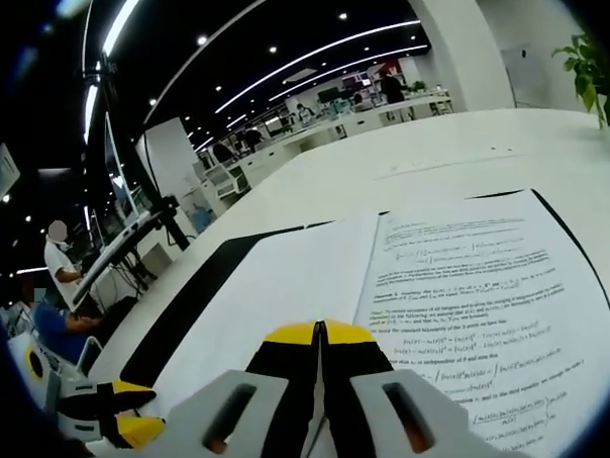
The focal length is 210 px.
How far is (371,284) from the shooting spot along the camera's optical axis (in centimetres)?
14.5

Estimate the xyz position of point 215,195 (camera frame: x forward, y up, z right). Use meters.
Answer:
(3.165, 0.529, -1.426)

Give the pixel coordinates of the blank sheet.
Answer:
[288, 286]

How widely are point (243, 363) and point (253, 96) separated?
6435mm

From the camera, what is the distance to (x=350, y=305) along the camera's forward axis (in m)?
0.138

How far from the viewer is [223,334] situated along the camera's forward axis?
0.563ft

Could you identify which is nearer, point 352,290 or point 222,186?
point 352,290

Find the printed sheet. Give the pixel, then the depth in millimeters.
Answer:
[489,286], 91 millimeters

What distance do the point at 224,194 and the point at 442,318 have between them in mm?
3282

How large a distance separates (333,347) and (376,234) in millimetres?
136

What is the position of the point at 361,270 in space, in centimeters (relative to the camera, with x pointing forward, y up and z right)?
(16.4, -3.3, 4.5)

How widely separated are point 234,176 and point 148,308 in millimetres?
3011

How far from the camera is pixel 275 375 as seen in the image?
0.061 m

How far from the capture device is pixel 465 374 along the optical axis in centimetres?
6.2

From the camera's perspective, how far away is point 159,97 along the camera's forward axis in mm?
2613

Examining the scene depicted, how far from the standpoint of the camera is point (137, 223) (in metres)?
0.320

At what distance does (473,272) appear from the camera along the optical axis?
106 mm

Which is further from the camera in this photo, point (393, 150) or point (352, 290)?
point (393, 150)

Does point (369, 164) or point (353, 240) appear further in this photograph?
point (369, 164)
